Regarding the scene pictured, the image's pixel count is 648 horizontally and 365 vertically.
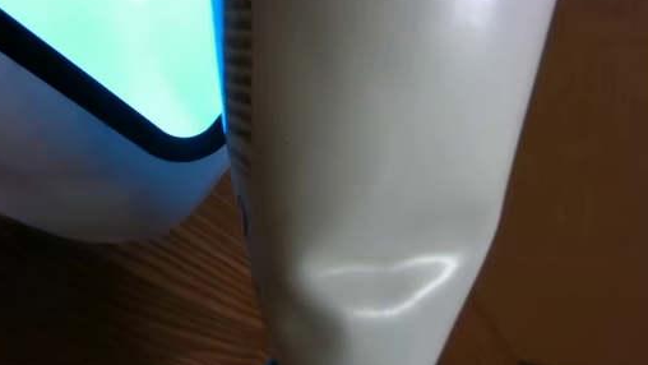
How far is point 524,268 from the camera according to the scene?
1.361ft

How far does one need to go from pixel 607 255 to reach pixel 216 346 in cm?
32.8

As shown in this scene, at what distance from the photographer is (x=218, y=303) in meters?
0.191

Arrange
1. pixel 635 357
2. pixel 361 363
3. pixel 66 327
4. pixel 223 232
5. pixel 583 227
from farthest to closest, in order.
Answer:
pixel 635 357, pixel 583 227, pixel 223 232, pixel 66 327, pixel 361 363

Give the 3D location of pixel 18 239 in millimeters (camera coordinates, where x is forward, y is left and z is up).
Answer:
(135, 96, -18)

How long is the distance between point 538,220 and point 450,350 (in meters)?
0.163

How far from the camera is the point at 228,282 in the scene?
0.640ft

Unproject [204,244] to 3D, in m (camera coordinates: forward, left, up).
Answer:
(0.185, 0.052, -0.027)

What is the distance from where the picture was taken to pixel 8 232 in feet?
0.438

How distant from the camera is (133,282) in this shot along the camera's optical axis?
0.534 feet

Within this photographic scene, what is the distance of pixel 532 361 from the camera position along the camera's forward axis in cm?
62.5

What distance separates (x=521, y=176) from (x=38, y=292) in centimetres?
29.8

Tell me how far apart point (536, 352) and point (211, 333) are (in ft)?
1.866

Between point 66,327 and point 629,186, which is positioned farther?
point 629,186

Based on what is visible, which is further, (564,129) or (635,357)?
(635,357)

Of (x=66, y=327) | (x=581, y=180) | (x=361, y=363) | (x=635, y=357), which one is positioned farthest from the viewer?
(x=635, y=357)

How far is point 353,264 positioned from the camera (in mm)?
62

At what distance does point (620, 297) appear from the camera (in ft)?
1.257

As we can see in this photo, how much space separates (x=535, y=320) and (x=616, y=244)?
0.723ft

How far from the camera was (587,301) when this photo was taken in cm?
41.7

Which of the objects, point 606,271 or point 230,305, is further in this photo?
point 606,271

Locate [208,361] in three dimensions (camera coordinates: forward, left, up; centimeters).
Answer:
(18.8, 5.1, -8.0)

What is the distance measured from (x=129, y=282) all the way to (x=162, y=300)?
1.7cm
